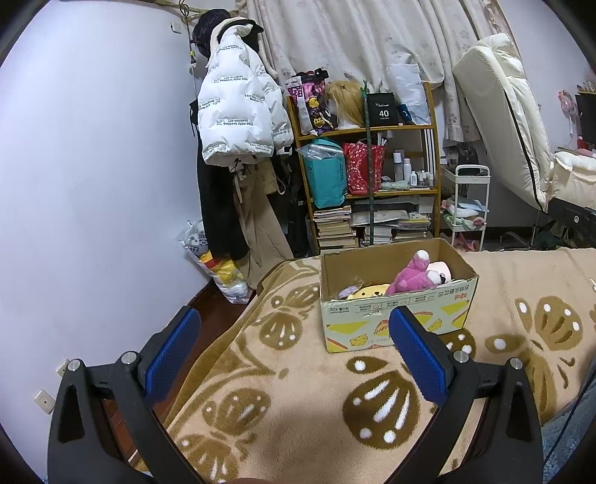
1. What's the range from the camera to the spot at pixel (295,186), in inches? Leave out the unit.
48.6
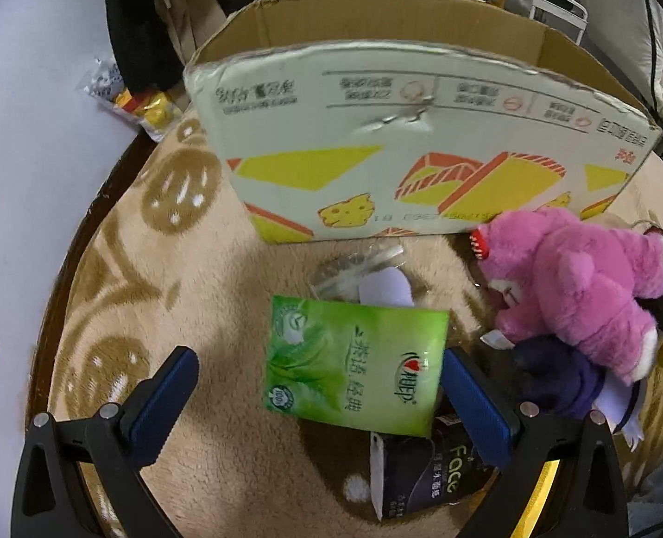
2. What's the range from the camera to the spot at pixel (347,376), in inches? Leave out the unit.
4.1
